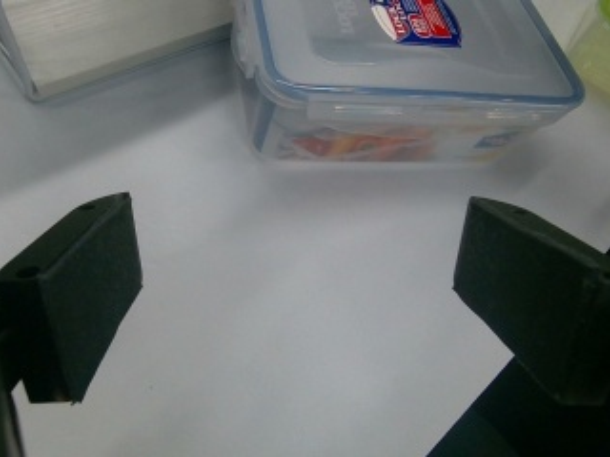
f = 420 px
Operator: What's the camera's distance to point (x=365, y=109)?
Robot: 20.4cm
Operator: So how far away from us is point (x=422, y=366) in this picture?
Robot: 21.9cm
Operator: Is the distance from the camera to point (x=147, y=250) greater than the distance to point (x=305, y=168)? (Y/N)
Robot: N
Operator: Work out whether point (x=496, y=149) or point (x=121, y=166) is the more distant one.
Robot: point (x=496, y=149)
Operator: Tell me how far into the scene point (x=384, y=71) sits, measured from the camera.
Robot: 21.1cm
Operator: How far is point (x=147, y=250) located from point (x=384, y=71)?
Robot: 15.0cm
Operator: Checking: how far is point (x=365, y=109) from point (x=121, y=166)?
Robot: 13.4cm
